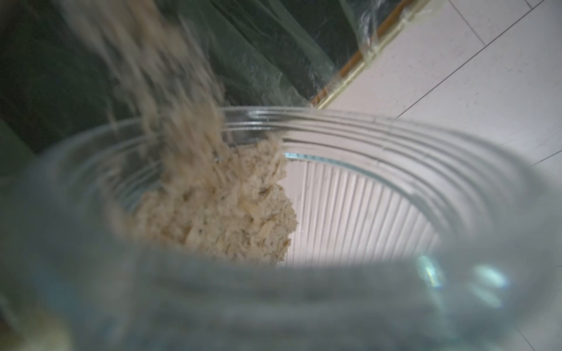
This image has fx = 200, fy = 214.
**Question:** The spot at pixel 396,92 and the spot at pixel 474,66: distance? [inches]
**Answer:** Straight line: 3.3 inches.

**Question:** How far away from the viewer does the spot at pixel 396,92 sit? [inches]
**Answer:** It's 10.6 inches away.

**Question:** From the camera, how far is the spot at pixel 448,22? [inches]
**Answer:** About 8.9 inches.

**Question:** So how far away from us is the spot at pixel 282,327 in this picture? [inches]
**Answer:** 3.1 inches, roughly.

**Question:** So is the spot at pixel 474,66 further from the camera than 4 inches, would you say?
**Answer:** yep

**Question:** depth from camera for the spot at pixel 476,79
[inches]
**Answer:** I'd estimate 9.6 inches.

